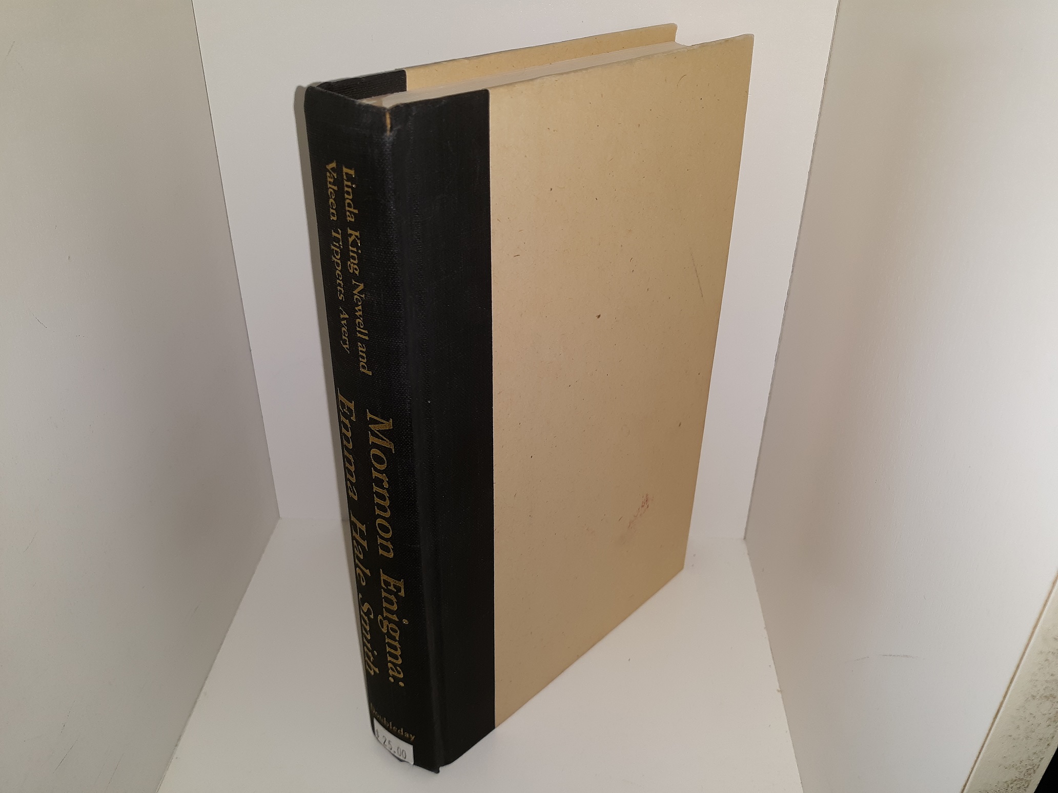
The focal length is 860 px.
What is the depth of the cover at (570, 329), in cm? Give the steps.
Opposite edges: (417, 65), (505, 719)
Actual size ~ 24.8 cm
Size in the image = sqrt((505 - 417)**2 + (719 - 65)**2) = 660 px
Depth = focal length * actual size / size in the image = 860 * 24.8 / 660 = 32.3 cm
